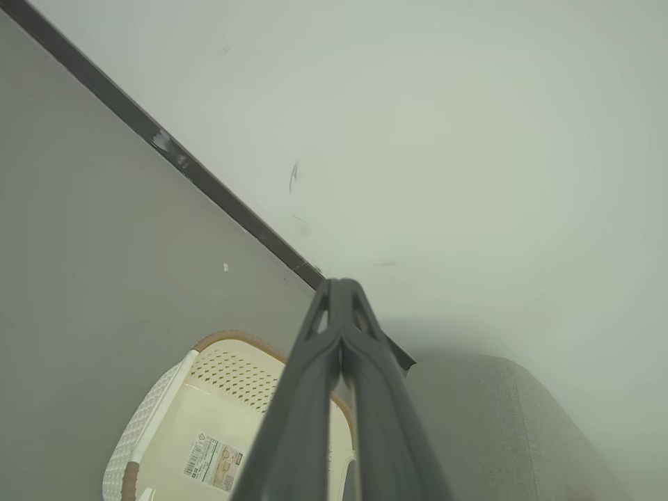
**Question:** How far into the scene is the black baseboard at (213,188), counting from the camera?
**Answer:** About 644 millimeters.

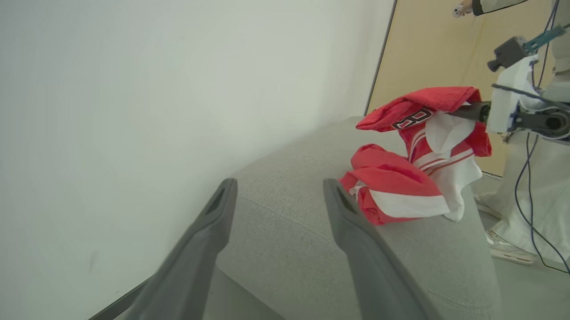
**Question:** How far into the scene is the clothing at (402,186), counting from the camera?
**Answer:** About 314 millimeters.

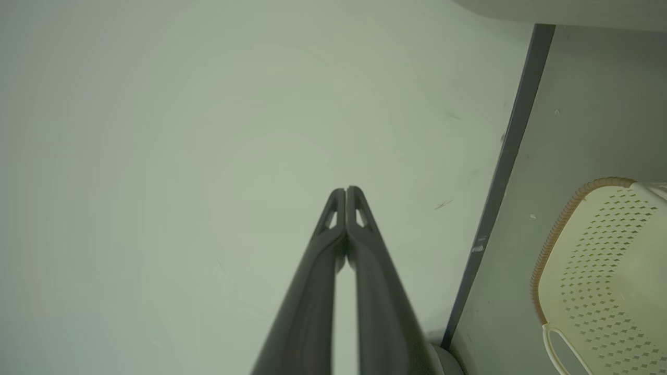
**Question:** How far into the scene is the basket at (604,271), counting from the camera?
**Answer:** About 403 millimeters.

